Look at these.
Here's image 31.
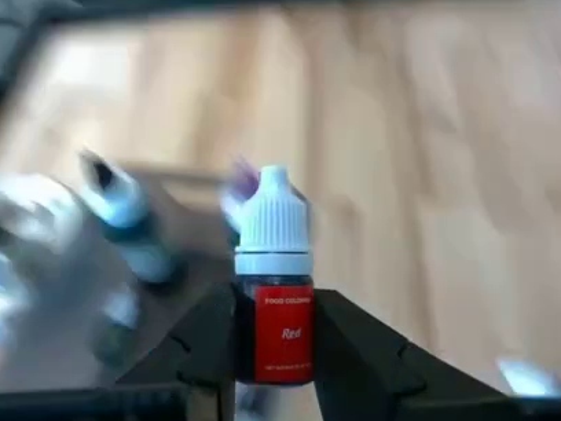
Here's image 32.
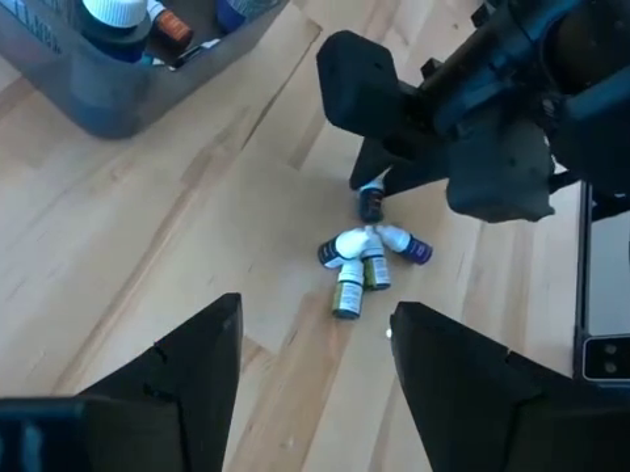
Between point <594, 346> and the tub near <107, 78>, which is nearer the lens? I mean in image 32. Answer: tub near <107, 78>
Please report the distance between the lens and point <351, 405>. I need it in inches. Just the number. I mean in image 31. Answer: 2.9
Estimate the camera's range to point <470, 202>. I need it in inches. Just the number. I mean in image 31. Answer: 14.4
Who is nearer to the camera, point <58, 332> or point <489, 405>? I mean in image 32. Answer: point <489, 405>
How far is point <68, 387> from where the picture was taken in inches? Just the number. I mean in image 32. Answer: 7.9
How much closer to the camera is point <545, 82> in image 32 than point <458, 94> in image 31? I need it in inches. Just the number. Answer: 9.1
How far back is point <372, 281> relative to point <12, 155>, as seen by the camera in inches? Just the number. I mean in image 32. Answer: 3.4
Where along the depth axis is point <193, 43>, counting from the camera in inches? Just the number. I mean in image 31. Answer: 21.1
